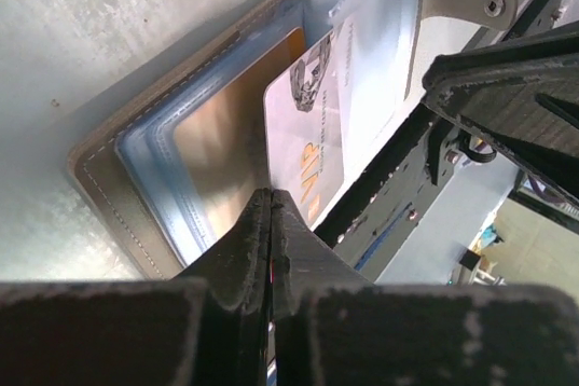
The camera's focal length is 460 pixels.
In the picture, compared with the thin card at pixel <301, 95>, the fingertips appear lower.
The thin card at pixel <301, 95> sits 3.5cm from the gripper's fingertips.
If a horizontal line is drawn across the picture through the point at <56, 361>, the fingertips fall above it.
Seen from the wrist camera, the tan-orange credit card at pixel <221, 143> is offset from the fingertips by 1.5cm left.
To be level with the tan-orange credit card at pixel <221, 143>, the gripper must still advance 0.9cm.
